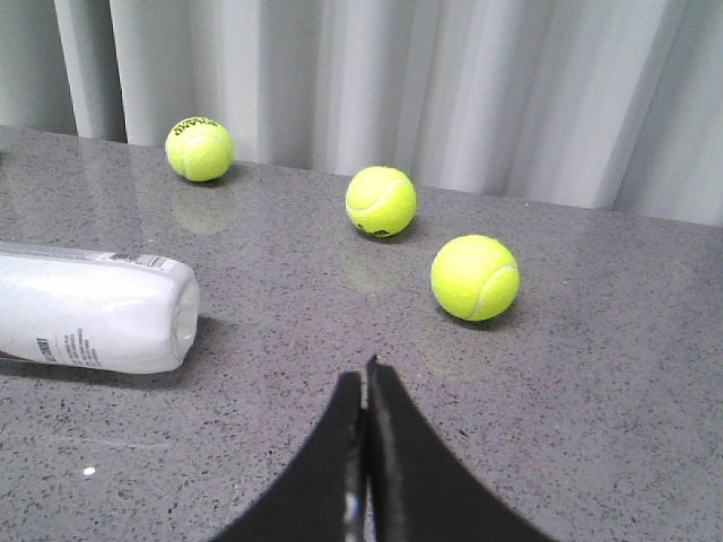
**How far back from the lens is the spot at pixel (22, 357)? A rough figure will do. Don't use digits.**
Thirty-two centimetres.

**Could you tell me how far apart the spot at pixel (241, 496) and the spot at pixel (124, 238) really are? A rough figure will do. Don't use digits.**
Twenty-nine centimetres.

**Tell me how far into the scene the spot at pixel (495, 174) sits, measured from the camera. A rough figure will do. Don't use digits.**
Sixty-six centimetres.

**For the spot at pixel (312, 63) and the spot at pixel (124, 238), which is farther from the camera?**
The spot at pixel (312, 63).

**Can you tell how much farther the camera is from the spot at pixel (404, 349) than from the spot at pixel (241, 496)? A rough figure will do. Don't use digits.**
Eleven centimetres.

